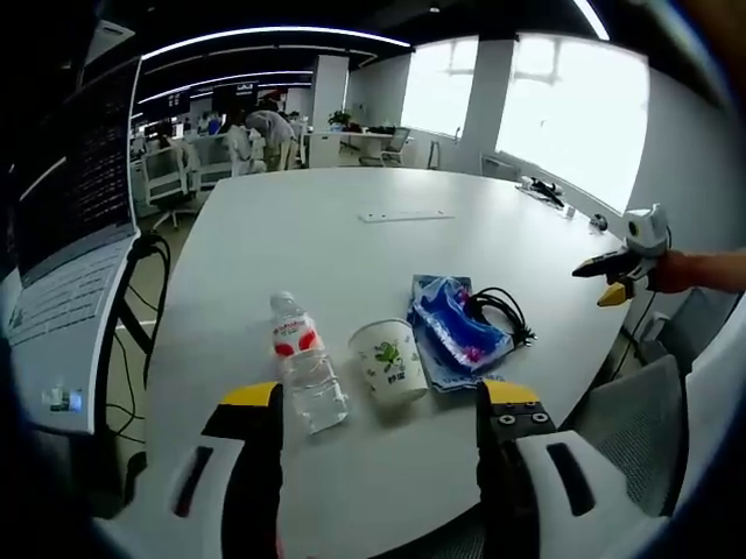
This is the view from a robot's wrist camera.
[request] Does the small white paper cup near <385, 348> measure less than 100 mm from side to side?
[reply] yes
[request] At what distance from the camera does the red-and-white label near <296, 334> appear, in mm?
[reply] Approximately 231 mm.
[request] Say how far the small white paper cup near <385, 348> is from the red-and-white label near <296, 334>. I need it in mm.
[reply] Close to 89 mm.
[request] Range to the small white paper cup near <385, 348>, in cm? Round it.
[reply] The depth is 23 cm.
